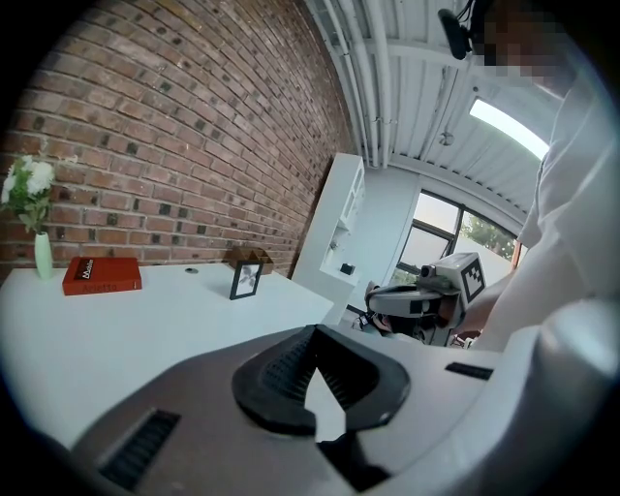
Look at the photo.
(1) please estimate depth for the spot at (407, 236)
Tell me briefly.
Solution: Relative to the camera, the spot at (407, 236) sits at a depth of 7.6 ft.
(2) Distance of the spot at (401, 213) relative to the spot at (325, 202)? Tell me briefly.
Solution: The real-world distance between the spot at (325, 202) and the spot at (401, 213) is approximately 5.3 ft.
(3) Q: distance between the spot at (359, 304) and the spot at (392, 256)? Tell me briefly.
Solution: The spot at (359, 304) and the spot at (392, 256) sit about 3.2 ft from each other.
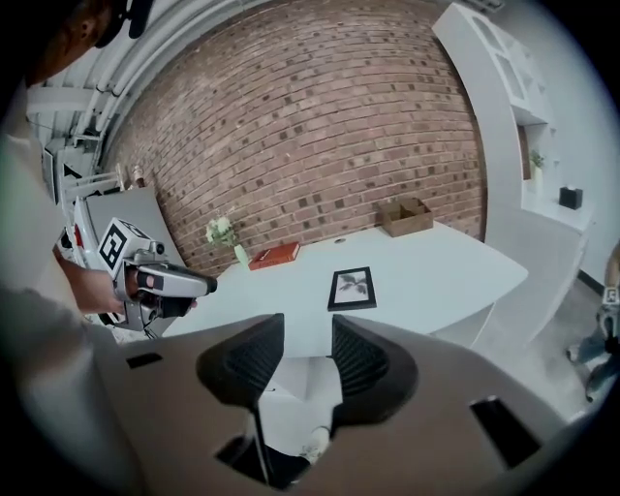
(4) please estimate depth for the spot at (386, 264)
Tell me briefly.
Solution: Relative to the camera, the spot at (386, 264) sits at a depth of 1.4 ft.
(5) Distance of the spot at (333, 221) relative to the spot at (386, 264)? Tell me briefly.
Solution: The real-world distance between the spot at (386, 264) and the spot at (333, 221) is approximately 1.3 ft.
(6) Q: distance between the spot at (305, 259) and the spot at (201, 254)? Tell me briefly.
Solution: The spot at (305, 259) and the spot at (201, 254) sit about 2.7 ft from each other.
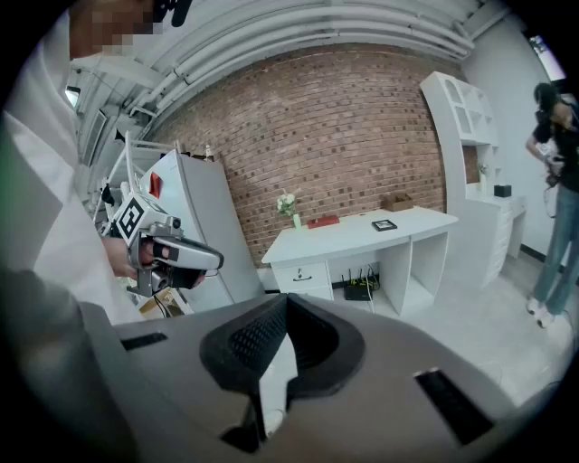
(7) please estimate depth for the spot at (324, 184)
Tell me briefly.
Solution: Relative to the camera, the spot at (324, 184) sits at a depth of 3.7 ft.
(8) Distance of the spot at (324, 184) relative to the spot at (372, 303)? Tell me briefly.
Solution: The real-world distance between the spot at (372, 303) and the spot at (324, 184) is approximately 3.7 ft.
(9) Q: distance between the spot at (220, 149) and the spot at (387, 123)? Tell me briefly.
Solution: The spot at (220, 149) and the spot at (387, 123) sit about 5.2 ft from each other.
